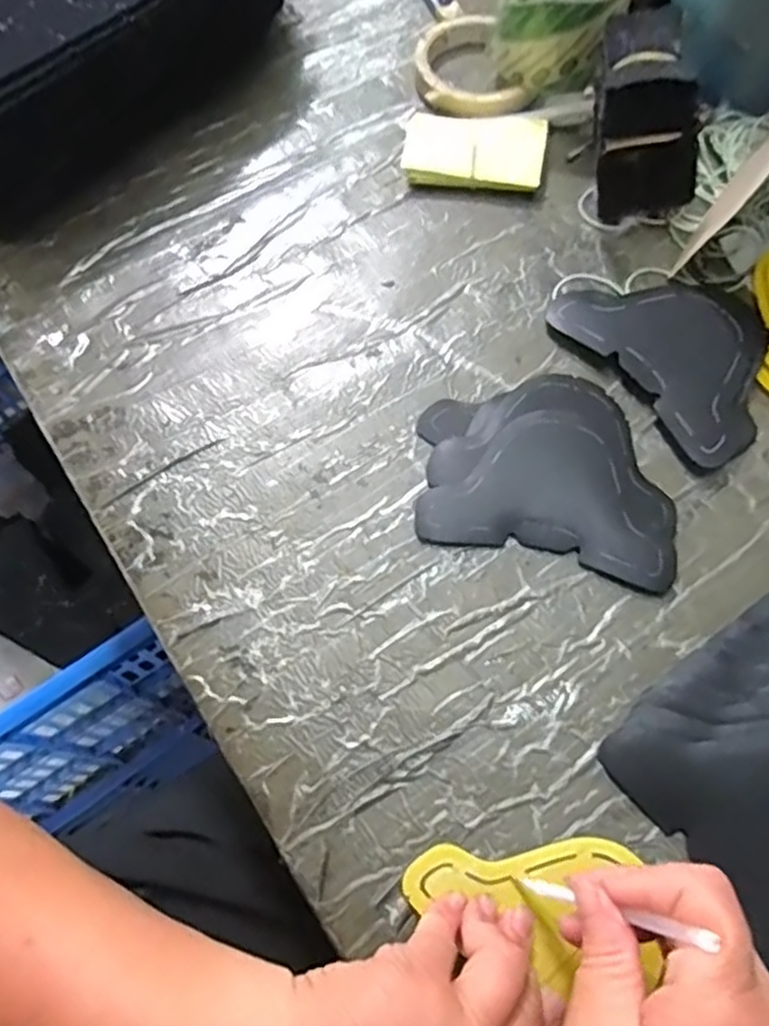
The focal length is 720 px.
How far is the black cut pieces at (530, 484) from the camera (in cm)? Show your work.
Edge pixels: (415, 506), (675, 506)
True span ~ 14.5 cm
Apparent span = 675 - 415 = 260 px
Distance from the camera = focal length * true span / apparent span = 720 * 14.5 / 260 = 40.2 cm
